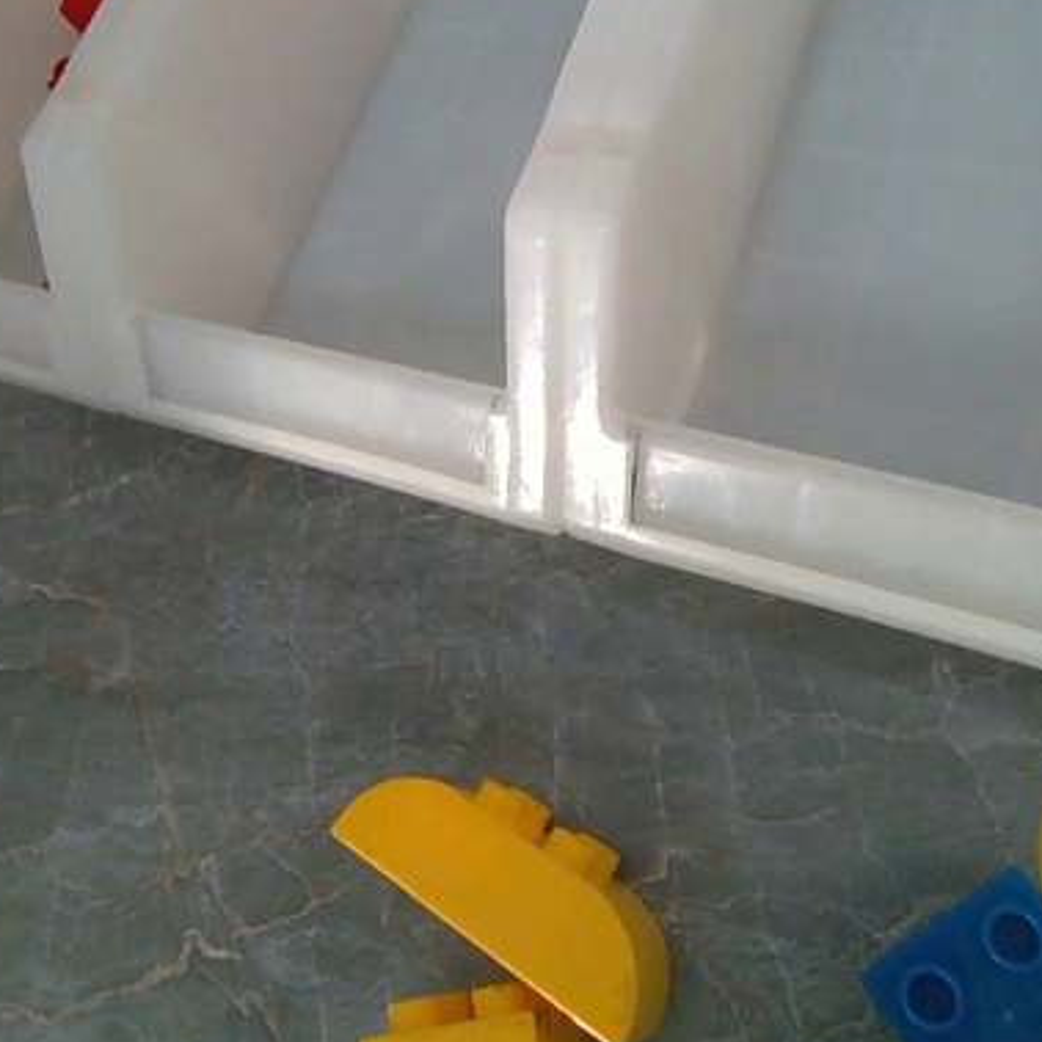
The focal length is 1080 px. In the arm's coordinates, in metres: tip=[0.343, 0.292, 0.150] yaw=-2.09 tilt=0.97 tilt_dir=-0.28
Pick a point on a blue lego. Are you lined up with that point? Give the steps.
Blue lego: at (979, 993)
Where the gripper would land if lowered vertically: (737, 883)
Gap right in the image ≈ 0.039 m
Gap up in the image ≈ -0.018 m
Image right, in the arm's axes = (cos(yaw), sin(yaw)) = (cos(-2.09), sin(-2.09)) = (-0.496, -0.868)
Image up, in the arm's axes = (-sin(yaw), cos(yaw)) = (0.868, -0.496)
Move = gap right * image right + gap up * image up = 0.039 * (-0.496, -0.868) + (-0.018) * (0.868, -0.496) = (-0.035, -0.025) m
Goal = tip + move = (0.343, 0.292) + (-0.035, -0.025) = (0.308, 0.267) m
Distance to move = sqrt((-0.035)^2 + (-0.025)^2) = 0.043 m
Lined up (within 0.02 m)? 0.043 >= 0.02, so no
